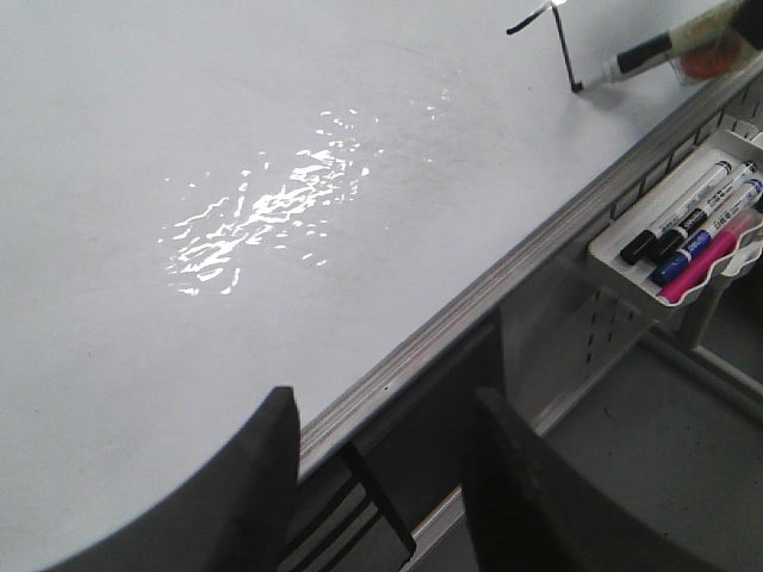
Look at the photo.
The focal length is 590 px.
The marker at x=634, y=250, left or right of the fingertips, and how much in cm? Answer: right by 22 centimetres
What is the forward (approach-axis) distance from the jaw tips to the marker at x=634, y=250 in cm? Answer: ~38 centimetres
